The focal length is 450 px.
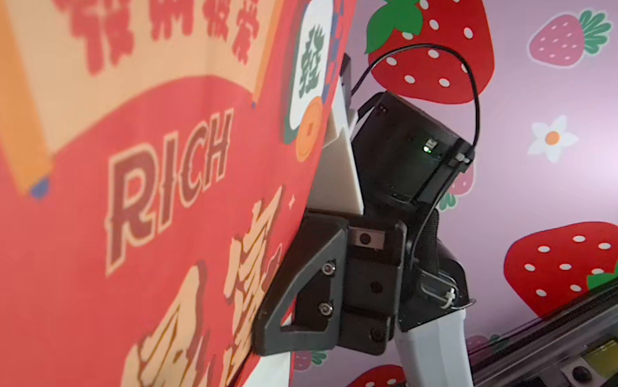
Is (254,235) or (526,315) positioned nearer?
(254,235)

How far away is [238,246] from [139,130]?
73 mm

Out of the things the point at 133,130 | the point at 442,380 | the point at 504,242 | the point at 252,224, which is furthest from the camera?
the point at 504,242

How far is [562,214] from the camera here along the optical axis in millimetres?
727

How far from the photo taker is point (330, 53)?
0.188 metres

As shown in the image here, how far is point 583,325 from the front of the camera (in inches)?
28.92

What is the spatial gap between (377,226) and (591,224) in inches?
23.05

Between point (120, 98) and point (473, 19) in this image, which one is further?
point (473, 19)

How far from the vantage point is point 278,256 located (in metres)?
0.200

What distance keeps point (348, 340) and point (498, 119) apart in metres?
0.527

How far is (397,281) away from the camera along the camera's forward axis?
0.255 m

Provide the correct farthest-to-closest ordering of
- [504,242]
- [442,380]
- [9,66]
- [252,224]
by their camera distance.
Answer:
[504,242]
[442,380]
[252,224]
[9,66]

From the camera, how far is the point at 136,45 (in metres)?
0.058

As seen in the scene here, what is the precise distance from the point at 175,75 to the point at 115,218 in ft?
0.079

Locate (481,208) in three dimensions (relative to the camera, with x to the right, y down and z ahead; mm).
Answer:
(240, 22, 727)

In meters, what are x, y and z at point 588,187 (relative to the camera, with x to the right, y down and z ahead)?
(0.370, -0.007, 0.718)

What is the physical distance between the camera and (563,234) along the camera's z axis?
28.85 inches

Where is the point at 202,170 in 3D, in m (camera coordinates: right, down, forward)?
(-0.023, -0.004, 0.091)

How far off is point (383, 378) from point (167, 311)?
76.0cm

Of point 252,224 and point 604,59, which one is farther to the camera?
point 604,59

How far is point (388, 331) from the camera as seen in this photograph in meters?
0.257

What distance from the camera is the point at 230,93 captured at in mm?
96

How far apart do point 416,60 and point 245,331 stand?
1.916ft
